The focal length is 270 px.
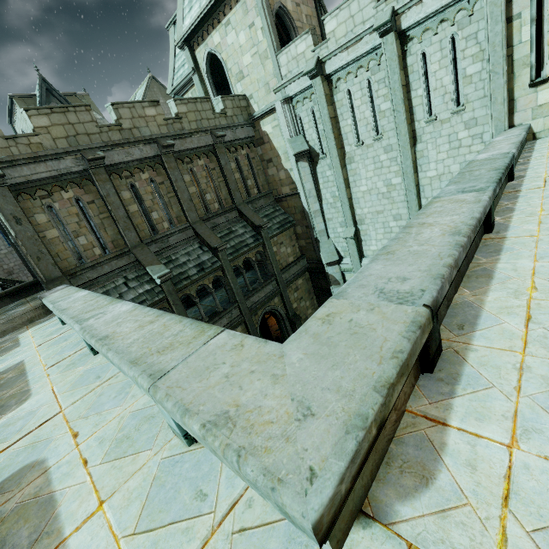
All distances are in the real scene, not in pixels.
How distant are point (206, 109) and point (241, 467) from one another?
1673cm

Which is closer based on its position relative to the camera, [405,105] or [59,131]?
[59,131]

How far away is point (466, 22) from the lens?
31.1ft

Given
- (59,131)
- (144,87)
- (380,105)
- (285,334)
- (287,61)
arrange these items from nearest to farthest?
(59,131)
(380,105)
(287,61)
(285,334)
(144,87)

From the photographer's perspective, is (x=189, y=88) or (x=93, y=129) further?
(x=189, y=88)

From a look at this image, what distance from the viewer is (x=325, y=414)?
1.41 metres

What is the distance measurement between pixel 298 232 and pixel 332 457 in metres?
17.8

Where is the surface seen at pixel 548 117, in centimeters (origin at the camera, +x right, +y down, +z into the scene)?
(924, -528, 925)

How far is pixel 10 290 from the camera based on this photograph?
11.7m

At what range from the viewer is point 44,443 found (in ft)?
9.41

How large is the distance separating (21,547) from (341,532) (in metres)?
2.25

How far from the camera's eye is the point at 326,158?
1507 centimetres

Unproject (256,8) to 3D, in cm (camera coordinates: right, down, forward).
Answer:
(-87, -1323, 1363)

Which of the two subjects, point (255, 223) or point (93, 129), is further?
point (255, 223)

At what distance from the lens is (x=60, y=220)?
10.6 m

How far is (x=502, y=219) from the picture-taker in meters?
4.40

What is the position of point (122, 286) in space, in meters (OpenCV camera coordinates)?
(-6.39, 0.52, 11.52)

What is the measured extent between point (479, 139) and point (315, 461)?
44.5 feet

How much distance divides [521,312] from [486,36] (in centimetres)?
1143

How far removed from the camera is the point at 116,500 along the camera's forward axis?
6.56ft

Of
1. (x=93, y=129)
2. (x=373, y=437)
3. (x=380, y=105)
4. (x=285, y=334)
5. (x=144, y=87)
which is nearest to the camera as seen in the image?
(x=373, y=437)

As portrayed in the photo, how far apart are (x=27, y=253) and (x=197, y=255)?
20.9 ft

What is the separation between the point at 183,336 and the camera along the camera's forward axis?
9.06 feet
